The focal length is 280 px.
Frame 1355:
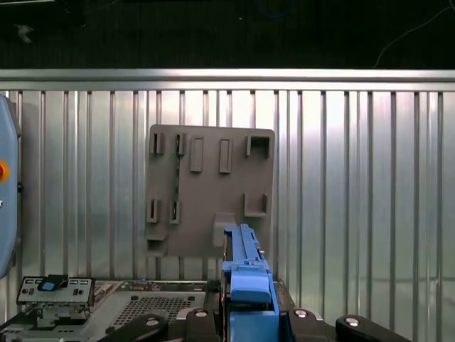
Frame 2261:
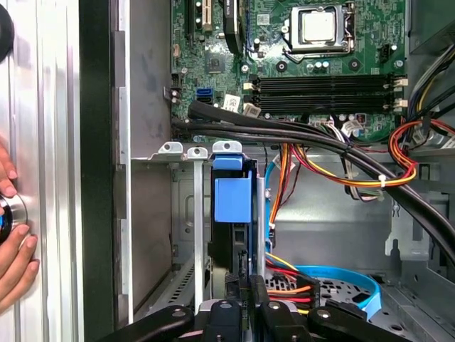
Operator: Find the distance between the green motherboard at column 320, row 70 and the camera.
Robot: Approximately 0.299 meters
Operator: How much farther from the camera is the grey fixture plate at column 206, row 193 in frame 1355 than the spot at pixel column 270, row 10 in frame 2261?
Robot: 0.159 meters
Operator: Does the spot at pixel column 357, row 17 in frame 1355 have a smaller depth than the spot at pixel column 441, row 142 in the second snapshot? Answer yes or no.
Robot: No
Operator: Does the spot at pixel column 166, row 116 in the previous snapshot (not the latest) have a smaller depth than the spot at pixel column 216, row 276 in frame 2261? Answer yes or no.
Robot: No
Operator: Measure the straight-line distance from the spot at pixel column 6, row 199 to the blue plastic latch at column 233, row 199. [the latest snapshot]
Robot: Approximately 0.334 meters
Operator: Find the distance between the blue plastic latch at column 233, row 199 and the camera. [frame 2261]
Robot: Approximately 0.169 meters
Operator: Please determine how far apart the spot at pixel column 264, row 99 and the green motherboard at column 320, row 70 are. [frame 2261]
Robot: Approximately 0.068 meters
